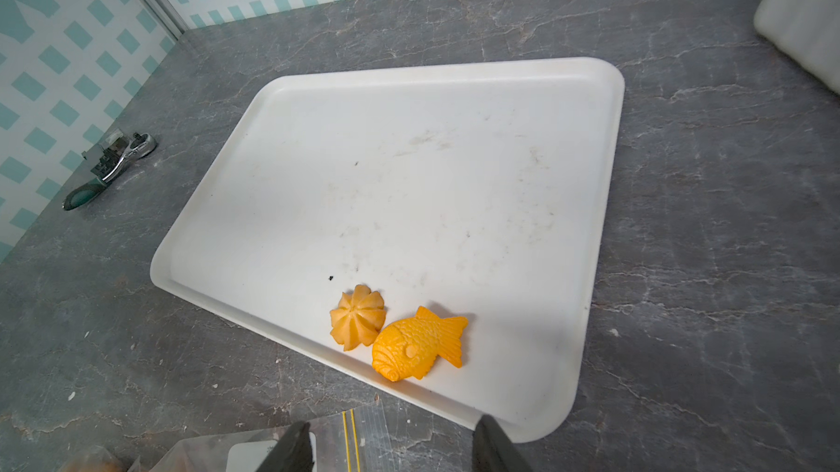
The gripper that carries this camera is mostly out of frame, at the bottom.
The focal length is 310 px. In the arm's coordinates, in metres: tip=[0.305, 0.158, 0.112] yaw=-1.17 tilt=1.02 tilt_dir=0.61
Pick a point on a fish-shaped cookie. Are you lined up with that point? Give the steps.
Fish-shaped cookie: at (421, 337)
Where the gripper would land if lowered straight down: (446, 453)
Error right in the picture ≈ -0.006 m
Error up in the picture ≈ 0.059 m
Picture right, in the arm's axes = (cos(yaw), sin(yaw)) = (cos(-1.17), sin(-1.17)) = (0.390, -0.921)
Picture up, in the arm's axes = (-sin(yaw), cos(yaw)) = (0.921, 0.390)
Move = error right × picture right + error up × picture up = -0.006 × (0.390, -0.921) + 0.059 × (0.921, 0.390) = (0.052, 0.029) m
Target = tip + move = (0.305, 0.158) + (0.052, 0.029) = (0.357, 0.187) m
Length of the move = √(0.052² + 0.029²) = 0.060 m
Lined up (within 0.02 m)? 0.060 ≥ 0.02, so no
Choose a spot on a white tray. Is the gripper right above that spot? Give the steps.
White tray: at (418, 182)
Where the gripper would land if lowered straight down: (446, 453)
Error right in the picture ≈ -0.006 m
Error up in the picture ≈ 0.189 m
Picture right, in the arm's axes = (cos(yaw), sin(yaw)) = (cos(-1.17), sin(-1.17)) = (0.390, -0.921)
Picture up, in the arm's axes = (-sin(yaw), cos(yaw)) = (0.921, 0.390)
Move = error right × picture right + error up × picture up = -0.006 × (0.390, -0.921) + 0.189 × (0.921, 0.390) = (0.172, 0.079) m
Target = tip + move = (0.305, 0.158) + (0.172, 0.079) = (0.477, 0.237) m
Length of the move = √(0.172² + 0.079²) = 0.189 m
Lined up (within 0.02 m)? 0.189 ≥ 0.02, so no
